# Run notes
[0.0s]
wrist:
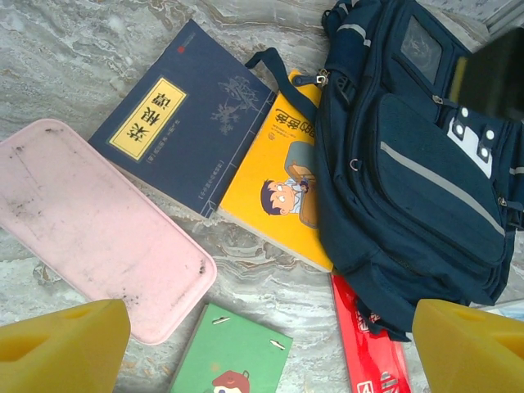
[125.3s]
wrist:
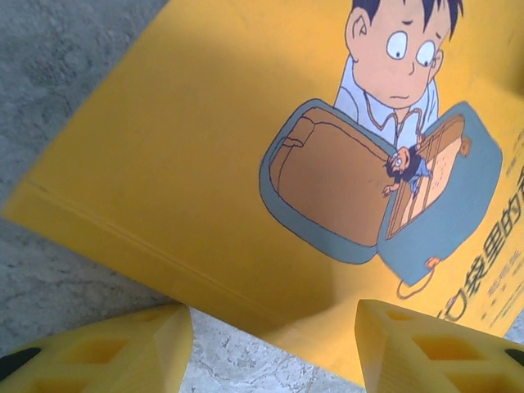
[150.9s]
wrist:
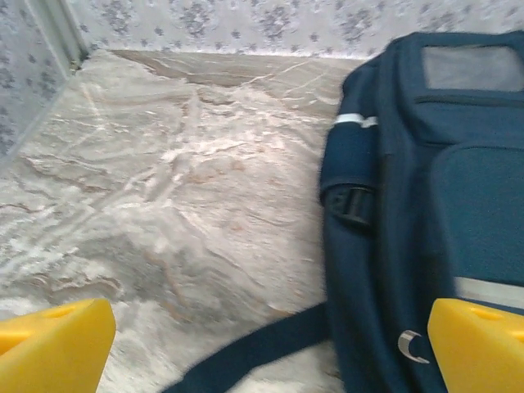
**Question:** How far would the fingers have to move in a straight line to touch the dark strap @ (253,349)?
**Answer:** About 14.5 centimetres.

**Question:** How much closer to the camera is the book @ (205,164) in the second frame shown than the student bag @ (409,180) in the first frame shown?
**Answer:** 28.4 centimetres.

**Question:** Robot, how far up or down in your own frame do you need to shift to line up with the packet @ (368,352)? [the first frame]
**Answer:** 23.1 centimetres down.

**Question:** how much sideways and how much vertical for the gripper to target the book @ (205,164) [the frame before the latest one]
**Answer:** 1.5 centimetres to the left, 4.6 centimetres up.

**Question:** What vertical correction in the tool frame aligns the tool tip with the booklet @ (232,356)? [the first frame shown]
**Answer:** 17.9 centimetres down.

